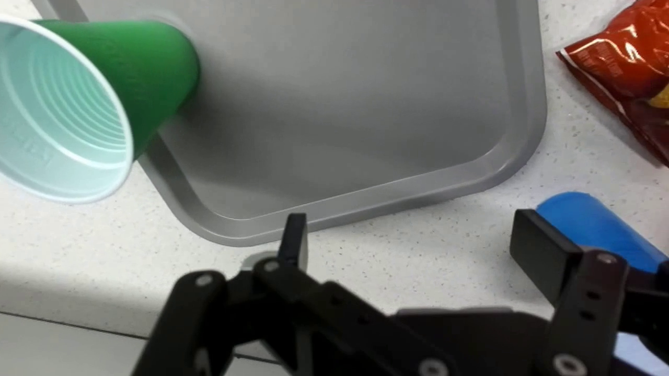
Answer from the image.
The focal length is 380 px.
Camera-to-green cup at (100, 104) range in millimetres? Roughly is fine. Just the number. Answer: 249
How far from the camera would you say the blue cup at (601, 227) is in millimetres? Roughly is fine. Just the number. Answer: 258
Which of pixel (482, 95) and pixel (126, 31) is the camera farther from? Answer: pixel (482, 95)
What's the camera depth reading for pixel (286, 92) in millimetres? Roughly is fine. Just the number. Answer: 285
